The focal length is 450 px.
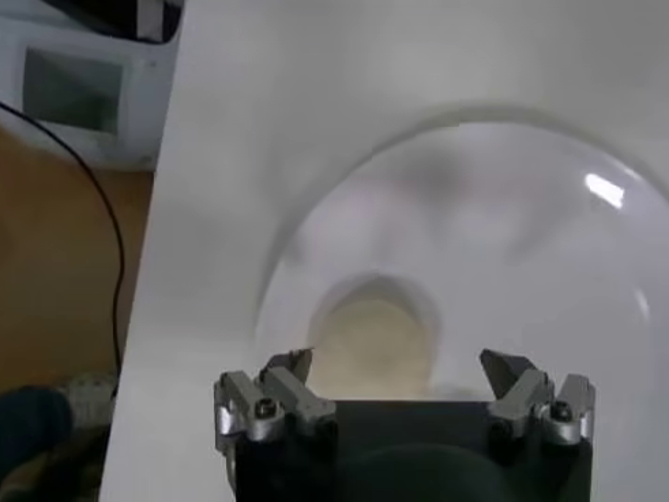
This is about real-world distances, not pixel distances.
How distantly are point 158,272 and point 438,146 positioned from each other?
203 mm

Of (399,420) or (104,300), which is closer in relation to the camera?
(399,420)

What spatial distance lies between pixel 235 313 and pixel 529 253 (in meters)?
0.21

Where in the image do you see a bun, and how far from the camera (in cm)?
[369,341], 27.8 cm

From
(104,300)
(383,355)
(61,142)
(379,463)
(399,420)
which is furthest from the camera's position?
(104,300)

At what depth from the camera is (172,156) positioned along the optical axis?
315 millimetres

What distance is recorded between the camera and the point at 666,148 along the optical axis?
0.31 meters

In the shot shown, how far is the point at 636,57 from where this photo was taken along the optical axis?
1.013 feet

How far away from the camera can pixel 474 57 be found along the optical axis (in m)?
0.31

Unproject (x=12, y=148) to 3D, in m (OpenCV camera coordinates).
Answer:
(-0.737, -0.236, 1.111)

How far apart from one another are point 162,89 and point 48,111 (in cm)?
21.0

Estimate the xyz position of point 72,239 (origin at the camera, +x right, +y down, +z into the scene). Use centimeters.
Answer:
(-60.3, -2.6, 110.3)

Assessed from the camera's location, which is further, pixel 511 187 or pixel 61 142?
pixel 61 142

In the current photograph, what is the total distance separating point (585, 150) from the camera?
0.935ft

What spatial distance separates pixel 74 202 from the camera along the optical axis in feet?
3.62

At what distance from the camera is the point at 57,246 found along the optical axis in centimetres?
110.4

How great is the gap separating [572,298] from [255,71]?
270 millimetres

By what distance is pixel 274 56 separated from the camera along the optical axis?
1.034 feet
